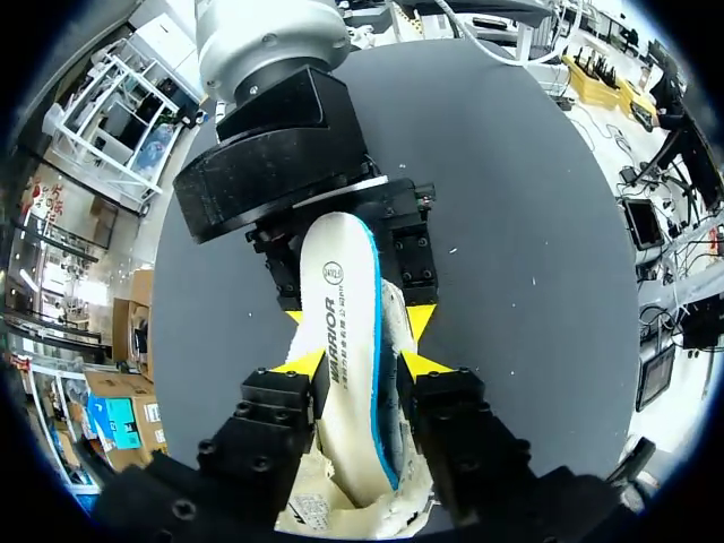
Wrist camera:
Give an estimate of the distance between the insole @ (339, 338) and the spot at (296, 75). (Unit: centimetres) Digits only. 12.9
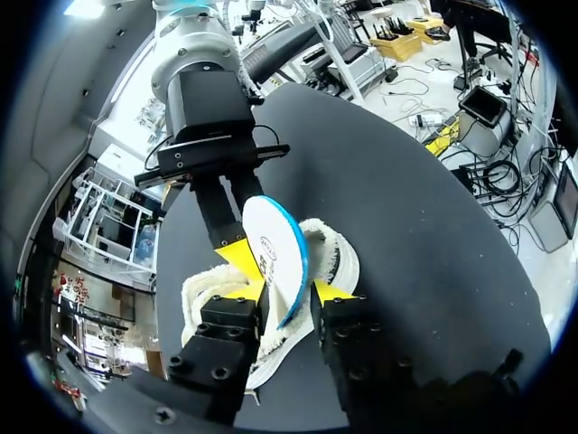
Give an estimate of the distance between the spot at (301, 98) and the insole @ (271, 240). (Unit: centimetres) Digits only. 34.6
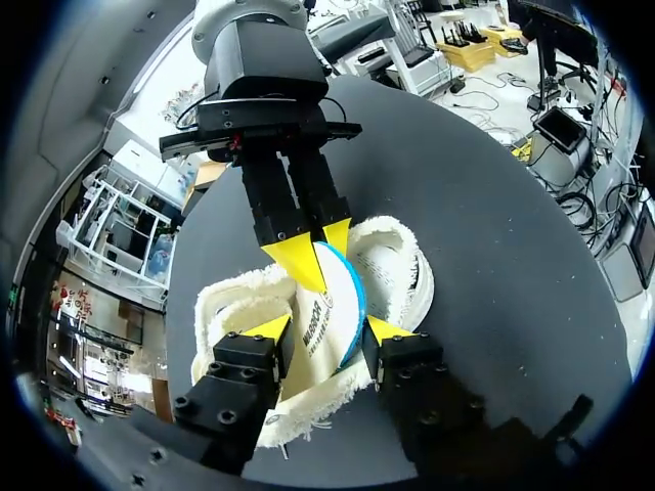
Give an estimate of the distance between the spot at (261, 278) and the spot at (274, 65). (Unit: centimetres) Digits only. 12.4
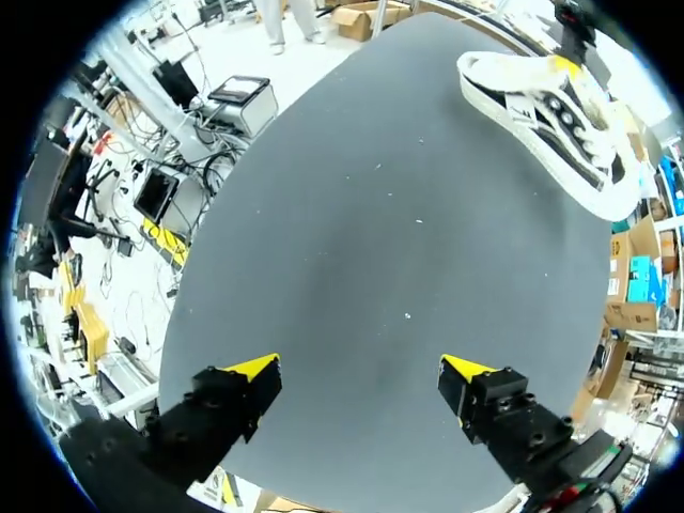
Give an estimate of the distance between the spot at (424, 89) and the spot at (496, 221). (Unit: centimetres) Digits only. 22.2
